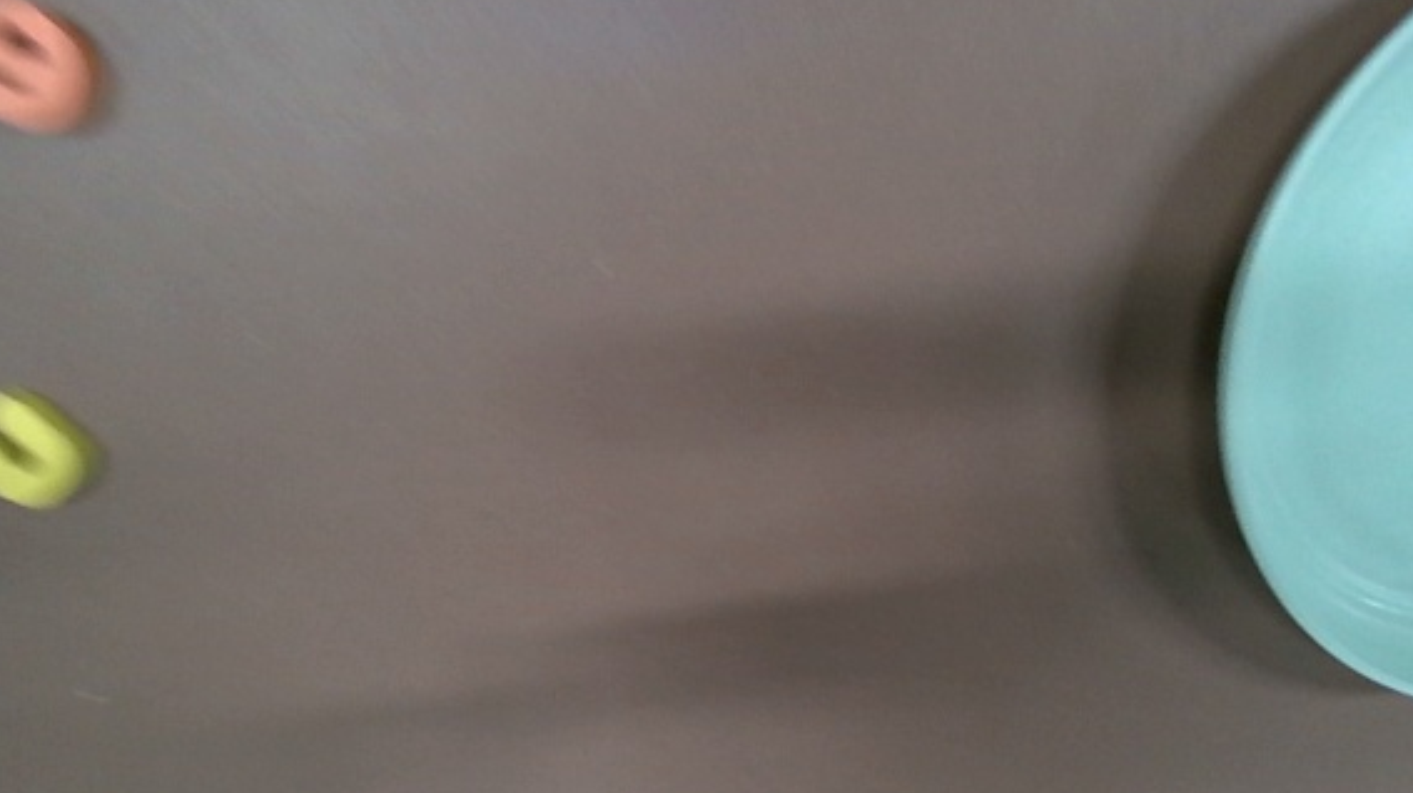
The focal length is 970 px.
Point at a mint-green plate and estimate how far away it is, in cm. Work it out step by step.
Pixel: (1366, 375)
Edges: (1366, 63), (1366, 674)
Size in pixels = 674 - 63 = 611 px
Real size ~ 15.4 cm
Depth = focal length * real size / size in pixels = 970 * 15.4 / 611 = 24.4 cm
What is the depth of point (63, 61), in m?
0.21
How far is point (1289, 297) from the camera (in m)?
0.24
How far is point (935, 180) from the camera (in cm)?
23.6
